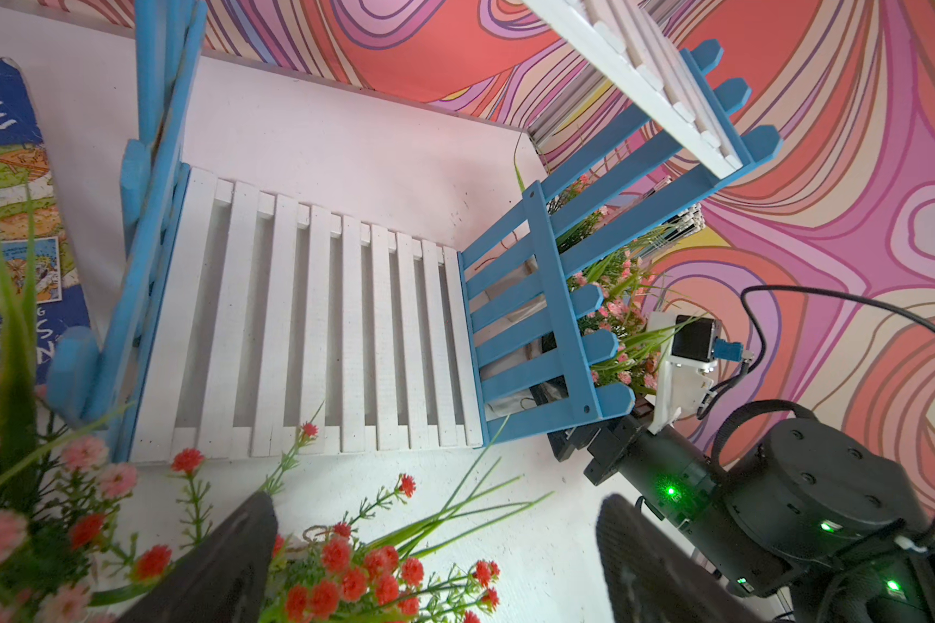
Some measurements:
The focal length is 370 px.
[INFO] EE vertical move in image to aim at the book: up
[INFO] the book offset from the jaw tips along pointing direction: 17.0cm
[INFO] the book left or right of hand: left
